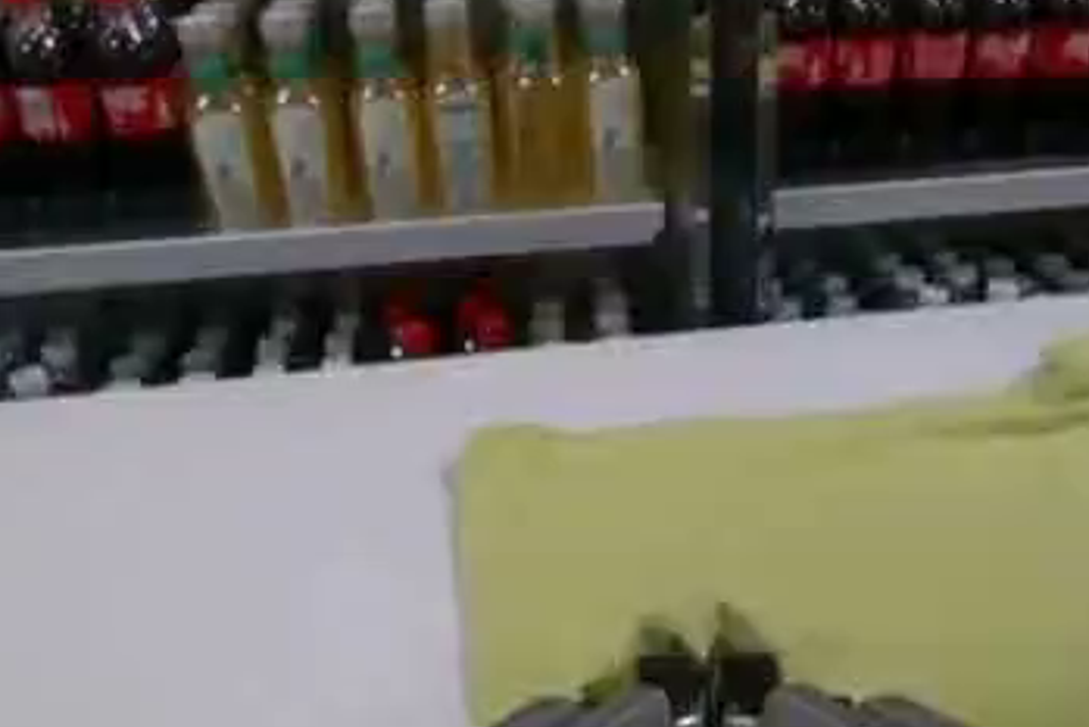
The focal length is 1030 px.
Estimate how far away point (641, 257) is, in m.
1.192
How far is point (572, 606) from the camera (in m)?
0.338
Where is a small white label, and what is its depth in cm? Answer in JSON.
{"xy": [297, 120], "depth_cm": 94.6}
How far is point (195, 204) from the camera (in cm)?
97.1
